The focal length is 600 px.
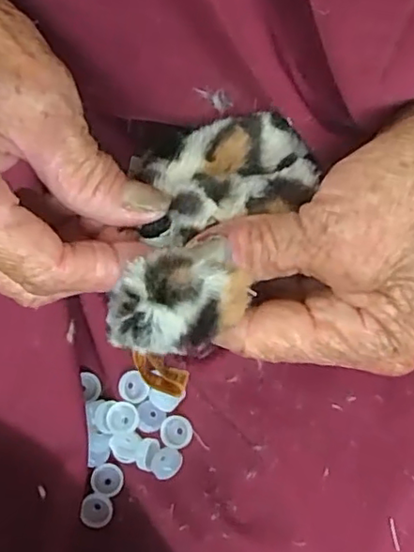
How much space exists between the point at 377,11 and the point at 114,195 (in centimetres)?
9.5

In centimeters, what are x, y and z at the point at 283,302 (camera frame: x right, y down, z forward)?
(2.6, 0.9, 20.5)

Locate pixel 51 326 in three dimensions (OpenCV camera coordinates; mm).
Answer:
(-80, 26, 301)

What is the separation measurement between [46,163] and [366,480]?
0.595 feet

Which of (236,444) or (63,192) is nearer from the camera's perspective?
(63,192)

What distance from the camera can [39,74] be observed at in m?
0.175

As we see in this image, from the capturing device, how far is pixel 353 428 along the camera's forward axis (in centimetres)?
26.4

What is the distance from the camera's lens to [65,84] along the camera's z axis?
17.9 cm

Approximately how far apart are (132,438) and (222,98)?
0.180m

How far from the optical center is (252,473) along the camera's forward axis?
0.263m

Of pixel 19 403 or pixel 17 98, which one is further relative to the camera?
pixel 19 403

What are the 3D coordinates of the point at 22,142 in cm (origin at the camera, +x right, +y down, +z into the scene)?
(-5.6, -4.0, 18.1)

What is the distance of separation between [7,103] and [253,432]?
6.75 inches

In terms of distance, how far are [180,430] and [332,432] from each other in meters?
0.084

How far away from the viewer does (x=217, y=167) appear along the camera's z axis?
21.6cm

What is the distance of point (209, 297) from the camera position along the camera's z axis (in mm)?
190

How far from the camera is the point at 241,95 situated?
8.93 inches

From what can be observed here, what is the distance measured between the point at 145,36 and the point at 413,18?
0.100 m

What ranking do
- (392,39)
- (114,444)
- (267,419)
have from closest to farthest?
(392,39), (267,419), (114,444)

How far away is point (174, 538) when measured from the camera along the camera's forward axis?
27.5 cm

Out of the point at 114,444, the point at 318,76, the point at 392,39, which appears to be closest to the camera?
the point at 392,39

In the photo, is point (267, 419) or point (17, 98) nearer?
point (17, 98)

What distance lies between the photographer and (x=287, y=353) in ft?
0.659
